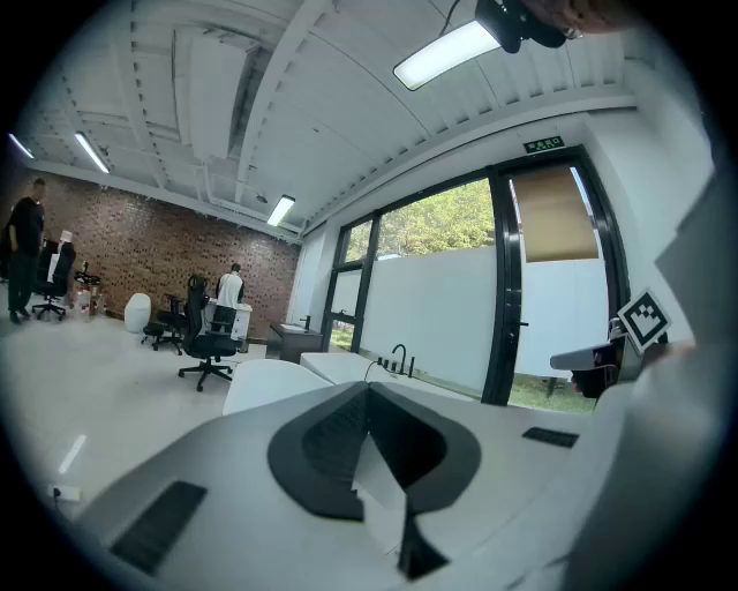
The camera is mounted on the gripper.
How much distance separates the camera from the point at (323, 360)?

I'd say 6 feet.

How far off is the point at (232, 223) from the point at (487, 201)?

About 17 feet apart.

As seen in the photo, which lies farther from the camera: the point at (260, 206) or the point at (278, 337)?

The farther one is the point at (260, 206).

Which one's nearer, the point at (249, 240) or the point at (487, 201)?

I'd say the point at (487, 201).

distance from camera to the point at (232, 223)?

Roughly 12 feet.

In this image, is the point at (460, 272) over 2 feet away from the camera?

Yes.

